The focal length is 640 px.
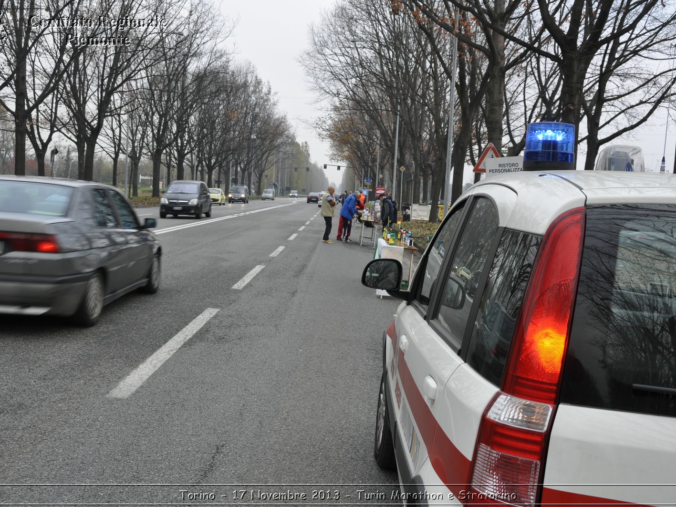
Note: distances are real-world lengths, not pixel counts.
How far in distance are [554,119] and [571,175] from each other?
76.0ft

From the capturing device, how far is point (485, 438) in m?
1.52

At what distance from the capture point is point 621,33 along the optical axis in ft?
38.1

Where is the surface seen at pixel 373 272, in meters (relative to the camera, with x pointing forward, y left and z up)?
(3.54, -0.20, -0.10)

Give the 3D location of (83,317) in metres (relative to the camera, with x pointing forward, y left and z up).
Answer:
(6.39, 2.53, -0.64)

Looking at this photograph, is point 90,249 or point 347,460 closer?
point 347,460

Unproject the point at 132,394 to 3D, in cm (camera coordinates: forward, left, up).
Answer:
(452, 145, -100)

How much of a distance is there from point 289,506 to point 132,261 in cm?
532

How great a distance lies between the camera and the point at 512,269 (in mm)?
1712

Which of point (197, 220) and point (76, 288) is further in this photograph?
point (197, 220)

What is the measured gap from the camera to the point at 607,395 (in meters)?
1.42

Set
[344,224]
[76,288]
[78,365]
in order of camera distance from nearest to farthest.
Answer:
1. [78,365]
2. [76,288]
3. [344,224]

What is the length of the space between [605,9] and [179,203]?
20.8m

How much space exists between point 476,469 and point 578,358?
362 millimetres

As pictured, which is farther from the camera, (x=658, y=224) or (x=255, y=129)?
(x=255, y=129)

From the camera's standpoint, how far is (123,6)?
2595 cm

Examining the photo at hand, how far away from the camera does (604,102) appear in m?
21.1

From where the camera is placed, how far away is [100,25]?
2499 centimetres

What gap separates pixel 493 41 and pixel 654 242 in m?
14.2

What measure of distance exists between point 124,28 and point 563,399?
2840 cm

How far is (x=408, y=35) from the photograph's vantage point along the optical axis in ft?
88.9

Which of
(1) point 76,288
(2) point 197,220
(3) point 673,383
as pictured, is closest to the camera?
(3) point 673,383

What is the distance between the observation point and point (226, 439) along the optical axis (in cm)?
380
